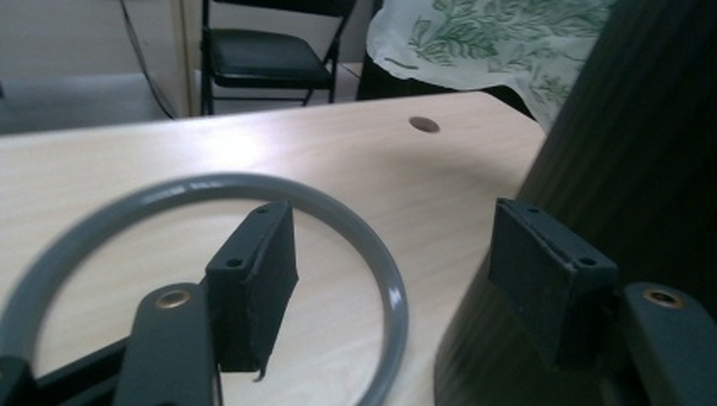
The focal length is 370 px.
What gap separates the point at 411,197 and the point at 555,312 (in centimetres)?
34.3

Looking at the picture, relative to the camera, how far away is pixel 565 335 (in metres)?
0.070

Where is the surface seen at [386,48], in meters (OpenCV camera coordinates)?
(0.026, -0.150, 0.354)

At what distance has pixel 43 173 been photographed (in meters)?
0.326

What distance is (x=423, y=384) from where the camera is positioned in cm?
25.1

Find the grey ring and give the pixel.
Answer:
(372,254)

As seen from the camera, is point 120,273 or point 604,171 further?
point 120,273

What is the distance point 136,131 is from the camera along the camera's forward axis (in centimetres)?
40.3

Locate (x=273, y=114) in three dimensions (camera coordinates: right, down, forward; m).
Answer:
(-0.116, -0.120, 0.494)

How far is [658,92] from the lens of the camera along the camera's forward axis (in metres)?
0.105

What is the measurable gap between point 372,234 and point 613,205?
0.226 metres

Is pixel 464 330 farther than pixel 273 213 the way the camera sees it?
Yes

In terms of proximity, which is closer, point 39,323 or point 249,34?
point 39,323

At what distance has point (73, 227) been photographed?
27.2cm

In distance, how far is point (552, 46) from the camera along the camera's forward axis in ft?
0.992

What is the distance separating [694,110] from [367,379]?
22.3cm

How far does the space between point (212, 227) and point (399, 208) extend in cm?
18.7

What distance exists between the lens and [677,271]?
10.2 cm
